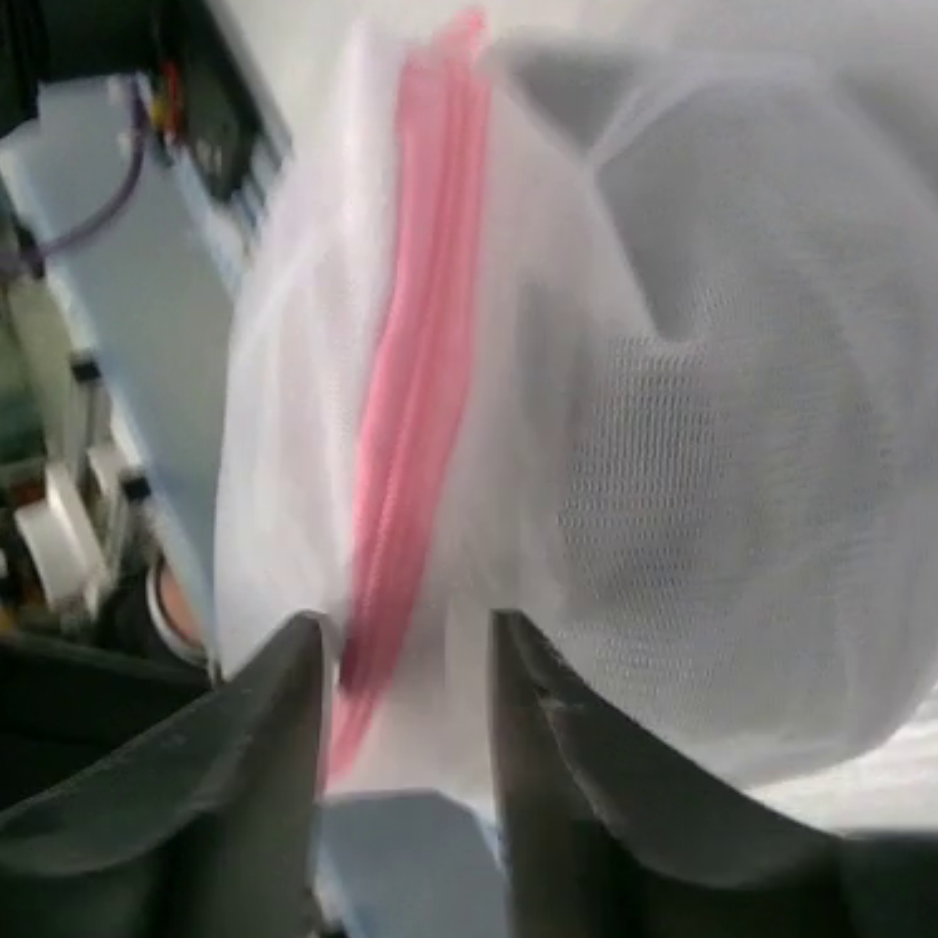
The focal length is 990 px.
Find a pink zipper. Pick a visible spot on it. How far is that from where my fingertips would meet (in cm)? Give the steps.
Where the fingertips would meet: pixel (407, 630), depth ≈ 14.9 cm
Pink zipper: pixel (411, 338), depth ≈ 13.7 cm
Forward = object depth − fingertip depth = 13.7 − 14.9 = -1.2 cm
Right of the fingertips ≈ 0.1 cm
Down from the fingertips ≈ -4.2 cm
Total distance = √(forward² + right² + down²) = √((-1.2)² + 0.1² + (-4.2)²) = 4.4 cm
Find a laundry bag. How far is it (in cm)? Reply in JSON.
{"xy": [760, 388], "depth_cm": 17.0}
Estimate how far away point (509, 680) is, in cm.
11.8
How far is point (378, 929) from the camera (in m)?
0.732
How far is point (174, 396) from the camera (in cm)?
71.4
